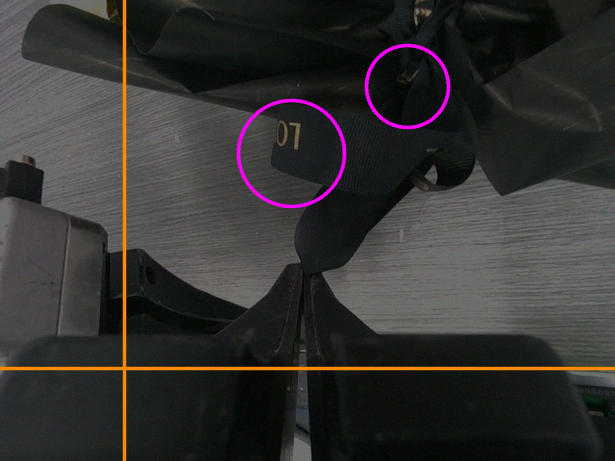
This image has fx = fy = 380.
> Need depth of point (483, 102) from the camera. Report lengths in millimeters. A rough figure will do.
Along the camera's viewing axis, point (483, 102) is 142 mm out.
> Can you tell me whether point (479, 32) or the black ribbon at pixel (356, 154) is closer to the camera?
From the camera's viewpoint, the closer of point (479, 32) and the black ribbon at pixel (356, 154) is the black ribbon at pixel (356, 154).
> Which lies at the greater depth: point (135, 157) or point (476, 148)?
For point (135, 157) versus point (476, 148), the deeper object is point (135, 157).
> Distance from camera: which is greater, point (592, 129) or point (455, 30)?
Out of point (592, 129) and point (455, 30), the one further from the camera is point (455, 30).
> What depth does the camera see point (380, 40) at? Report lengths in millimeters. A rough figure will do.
From the lens, point (380, 40) is about 184 mm away.
